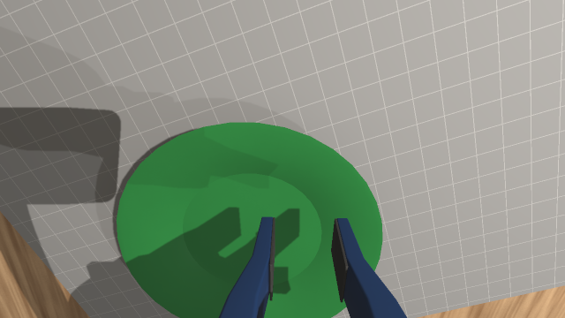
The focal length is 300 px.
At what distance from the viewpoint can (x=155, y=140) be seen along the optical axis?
0.167m

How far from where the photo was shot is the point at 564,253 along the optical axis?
7.76 inches

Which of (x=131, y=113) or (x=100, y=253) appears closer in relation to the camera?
(x=131, y=113)

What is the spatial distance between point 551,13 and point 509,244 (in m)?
0.135

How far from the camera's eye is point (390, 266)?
7.97 inches

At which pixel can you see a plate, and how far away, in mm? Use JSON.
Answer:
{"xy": [220, 211], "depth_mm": 181}

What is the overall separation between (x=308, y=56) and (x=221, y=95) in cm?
4.9

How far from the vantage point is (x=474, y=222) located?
18.8 centimetres

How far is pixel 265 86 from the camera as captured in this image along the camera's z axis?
155 mm

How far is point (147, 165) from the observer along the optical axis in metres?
0.156

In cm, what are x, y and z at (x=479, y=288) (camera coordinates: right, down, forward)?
(13.7, 9.0, 21.0)

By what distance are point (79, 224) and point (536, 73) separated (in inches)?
10.73

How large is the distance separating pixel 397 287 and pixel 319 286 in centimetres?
5.8

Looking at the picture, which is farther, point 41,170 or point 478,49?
point 41,170

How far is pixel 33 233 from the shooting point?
7.64 inches

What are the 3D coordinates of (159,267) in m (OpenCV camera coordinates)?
(-0.077, 0.068, 0.189)

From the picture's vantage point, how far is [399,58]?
149 mm
